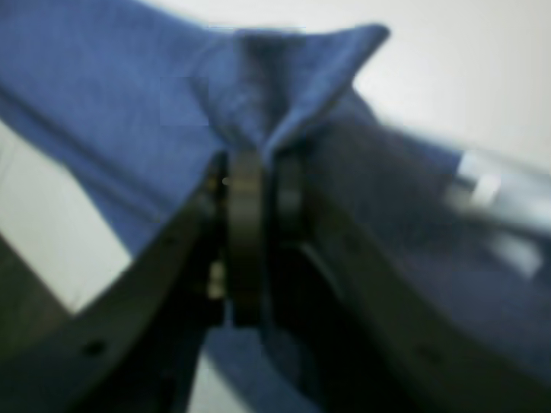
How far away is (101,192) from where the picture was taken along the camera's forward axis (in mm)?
249

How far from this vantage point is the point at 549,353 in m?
0.143

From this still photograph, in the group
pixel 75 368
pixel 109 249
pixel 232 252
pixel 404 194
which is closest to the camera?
pixel 75 368

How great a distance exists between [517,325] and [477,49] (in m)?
0.109

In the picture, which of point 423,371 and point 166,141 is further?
point 166,141

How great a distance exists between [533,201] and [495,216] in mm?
13

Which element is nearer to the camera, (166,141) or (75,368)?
(75,368)

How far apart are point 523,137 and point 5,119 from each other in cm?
32.7

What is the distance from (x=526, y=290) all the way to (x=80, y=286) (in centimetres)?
23.2

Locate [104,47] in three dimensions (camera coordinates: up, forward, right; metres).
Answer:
(0.100, 0.257, -0.108)

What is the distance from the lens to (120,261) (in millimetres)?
238

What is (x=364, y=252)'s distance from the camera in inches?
3.15

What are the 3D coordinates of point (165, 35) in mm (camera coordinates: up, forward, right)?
(101, 242, -65)

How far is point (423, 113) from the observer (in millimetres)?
179

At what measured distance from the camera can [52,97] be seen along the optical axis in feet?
0.873

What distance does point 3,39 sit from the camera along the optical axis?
0.300 m

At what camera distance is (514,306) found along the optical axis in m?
0.152
